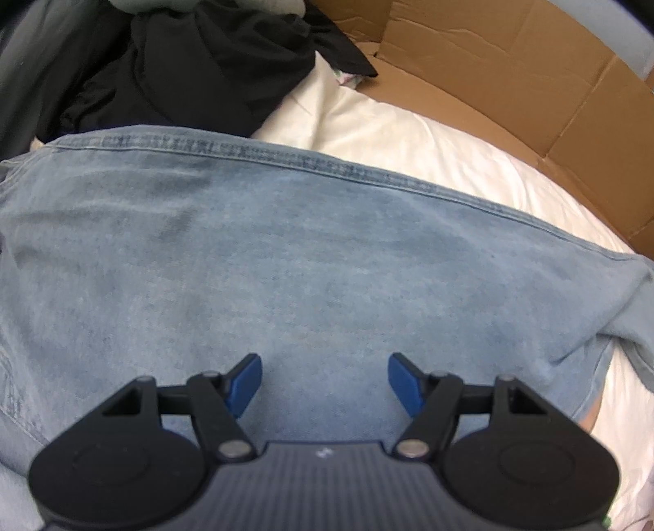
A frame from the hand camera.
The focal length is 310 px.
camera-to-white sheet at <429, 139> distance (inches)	11.0
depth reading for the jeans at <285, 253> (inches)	7.7
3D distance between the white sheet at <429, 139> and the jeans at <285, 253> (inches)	8.2
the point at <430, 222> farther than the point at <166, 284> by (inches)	2.1
